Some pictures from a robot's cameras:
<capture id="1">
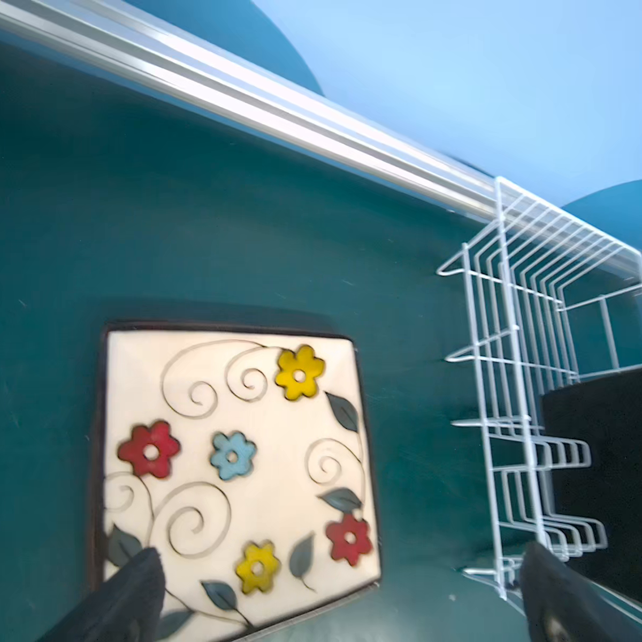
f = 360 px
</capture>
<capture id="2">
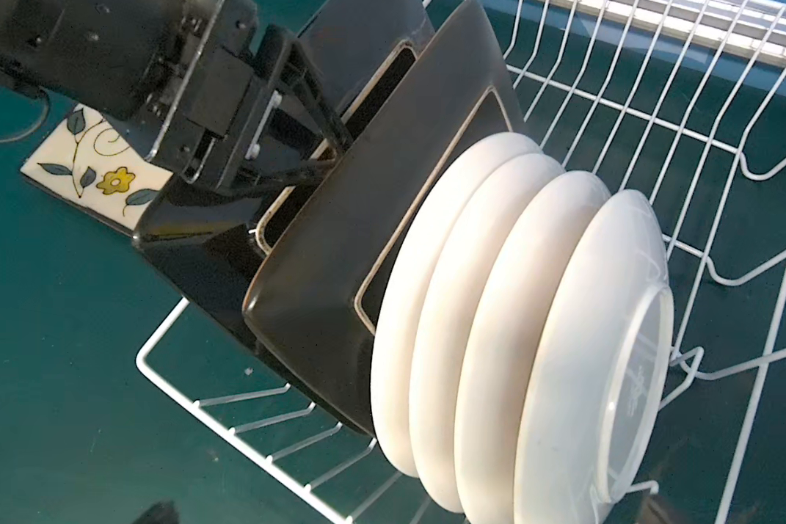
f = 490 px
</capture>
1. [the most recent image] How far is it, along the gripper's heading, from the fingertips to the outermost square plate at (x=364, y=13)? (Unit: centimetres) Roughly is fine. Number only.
23
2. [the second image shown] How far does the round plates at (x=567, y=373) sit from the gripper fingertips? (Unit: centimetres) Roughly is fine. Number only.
14
